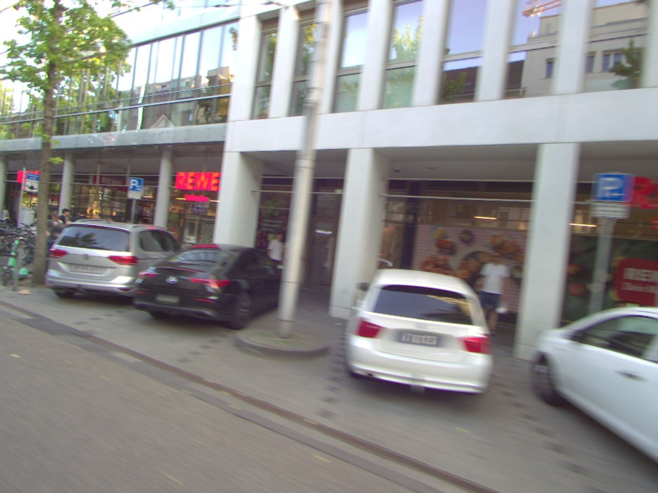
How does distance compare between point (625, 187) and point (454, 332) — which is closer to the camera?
point (454, 332)

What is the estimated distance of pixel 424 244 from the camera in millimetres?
12137

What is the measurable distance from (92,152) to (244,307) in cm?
1211

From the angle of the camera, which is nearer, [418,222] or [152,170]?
[418,222]

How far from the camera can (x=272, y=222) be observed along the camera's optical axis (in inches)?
600

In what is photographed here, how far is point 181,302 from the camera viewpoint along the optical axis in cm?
644

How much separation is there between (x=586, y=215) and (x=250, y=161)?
894cm

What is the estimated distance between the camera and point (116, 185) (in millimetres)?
18362

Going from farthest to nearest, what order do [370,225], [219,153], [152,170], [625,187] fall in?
[152,170] → [219,153] → [370,225] → [625,187]

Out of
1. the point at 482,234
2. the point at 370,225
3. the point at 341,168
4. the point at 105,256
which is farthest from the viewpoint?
the point at 341,168

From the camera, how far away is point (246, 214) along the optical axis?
11.7 m

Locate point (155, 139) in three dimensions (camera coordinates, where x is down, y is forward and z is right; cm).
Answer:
(-337, 1340, -567)

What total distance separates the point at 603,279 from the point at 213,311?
9.06 meters

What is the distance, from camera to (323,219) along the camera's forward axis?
14086 millimetres

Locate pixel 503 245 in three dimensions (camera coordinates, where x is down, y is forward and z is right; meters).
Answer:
(-0.04, 10.98, 4.75)

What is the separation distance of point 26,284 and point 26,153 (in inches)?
454

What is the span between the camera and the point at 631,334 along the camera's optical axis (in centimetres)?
485

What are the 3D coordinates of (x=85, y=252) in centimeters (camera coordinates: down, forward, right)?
(12, 778, -463)

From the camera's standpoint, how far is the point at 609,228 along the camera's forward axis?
9.78 meters

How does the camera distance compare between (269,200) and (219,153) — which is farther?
(269,200)

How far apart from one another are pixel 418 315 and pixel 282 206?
11.0 metres

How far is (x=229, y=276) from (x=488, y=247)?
746cm

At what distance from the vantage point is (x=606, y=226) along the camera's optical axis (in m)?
9.77
